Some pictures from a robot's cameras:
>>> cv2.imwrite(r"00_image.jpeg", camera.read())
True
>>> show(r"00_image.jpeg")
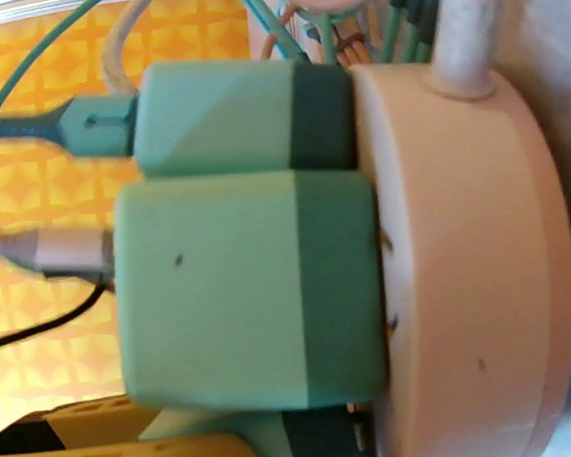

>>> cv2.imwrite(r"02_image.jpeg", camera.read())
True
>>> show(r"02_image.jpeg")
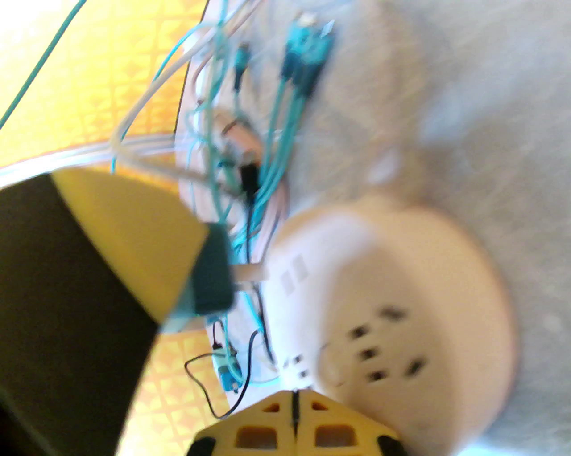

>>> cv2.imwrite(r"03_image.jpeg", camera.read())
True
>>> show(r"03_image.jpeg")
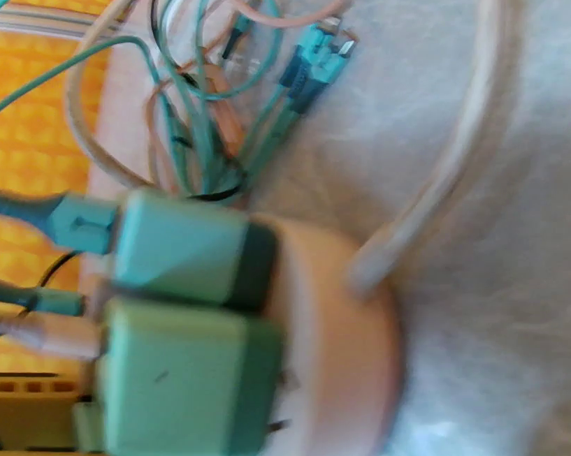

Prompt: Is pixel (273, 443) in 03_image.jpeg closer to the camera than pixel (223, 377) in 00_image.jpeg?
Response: No.

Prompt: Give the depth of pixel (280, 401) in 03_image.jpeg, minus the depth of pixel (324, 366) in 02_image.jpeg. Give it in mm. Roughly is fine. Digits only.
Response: 31

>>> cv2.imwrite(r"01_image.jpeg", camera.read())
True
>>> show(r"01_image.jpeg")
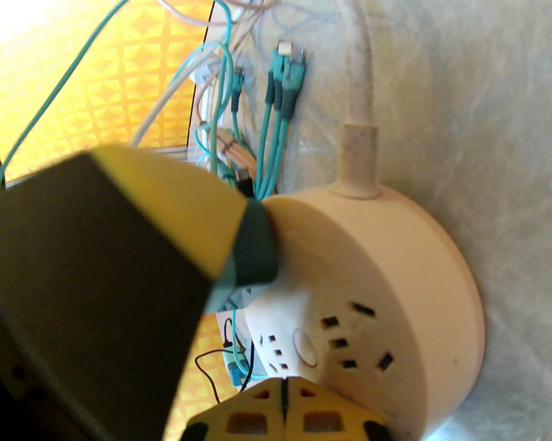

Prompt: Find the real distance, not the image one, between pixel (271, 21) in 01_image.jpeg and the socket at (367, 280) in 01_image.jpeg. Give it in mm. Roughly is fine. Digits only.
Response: 165

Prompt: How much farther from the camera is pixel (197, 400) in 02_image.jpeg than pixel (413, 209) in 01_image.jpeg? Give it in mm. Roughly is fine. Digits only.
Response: 483

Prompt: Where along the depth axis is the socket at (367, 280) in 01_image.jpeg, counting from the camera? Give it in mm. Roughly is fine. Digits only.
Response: 57

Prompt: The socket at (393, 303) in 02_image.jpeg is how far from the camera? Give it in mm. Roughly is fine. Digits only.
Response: 61

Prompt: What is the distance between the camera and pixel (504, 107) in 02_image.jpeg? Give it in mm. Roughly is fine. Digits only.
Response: 50

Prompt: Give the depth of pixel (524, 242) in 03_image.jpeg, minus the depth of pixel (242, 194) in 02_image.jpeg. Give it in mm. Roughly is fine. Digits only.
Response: -62

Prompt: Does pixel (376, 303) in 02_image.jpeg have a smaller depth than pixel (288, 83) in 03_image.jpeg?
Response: Yes.

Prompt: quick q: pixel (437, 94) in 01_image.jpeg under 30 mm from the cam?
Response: No.

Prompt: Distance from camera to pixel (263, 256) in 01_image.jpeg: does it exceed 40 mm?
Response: Yes.

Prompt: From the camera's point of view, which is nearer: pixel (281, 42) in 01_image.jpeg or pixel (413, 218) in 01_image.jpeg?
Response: pixel (413, 218) in 01_image.jpeg

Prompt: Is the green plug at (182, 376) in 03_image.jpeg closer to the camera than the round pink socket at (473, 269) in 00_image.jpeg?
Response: No.

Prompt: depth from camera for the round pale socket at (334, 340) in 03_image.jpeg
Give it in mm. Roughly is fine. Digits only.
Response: 117

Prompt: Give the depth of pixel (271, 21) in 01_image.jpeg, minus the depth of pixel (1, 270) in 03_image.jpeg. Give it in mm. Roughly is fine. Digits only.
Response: -445

